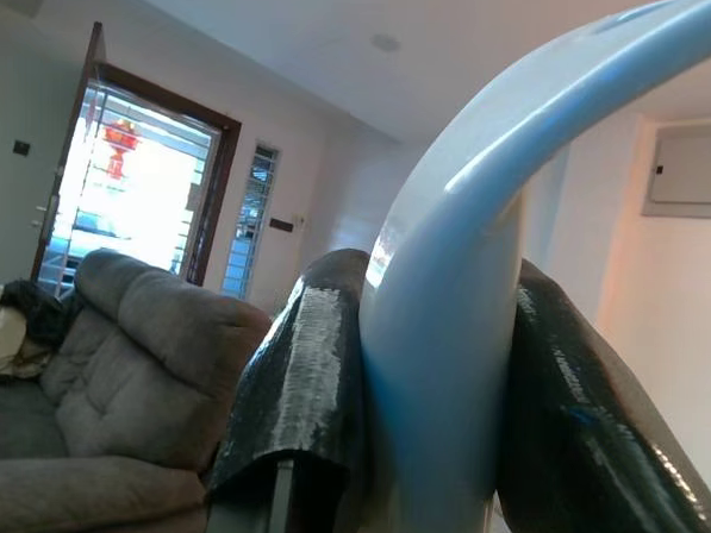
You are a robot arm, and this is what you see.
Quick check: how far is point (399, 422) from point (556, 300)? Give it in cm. Approx. 2.7 centimeters
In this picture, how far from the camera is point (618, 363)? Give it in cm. Approx. 5.9 centimeters
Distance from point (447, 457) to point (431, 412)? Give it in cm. Approx. 0.8 centimeters
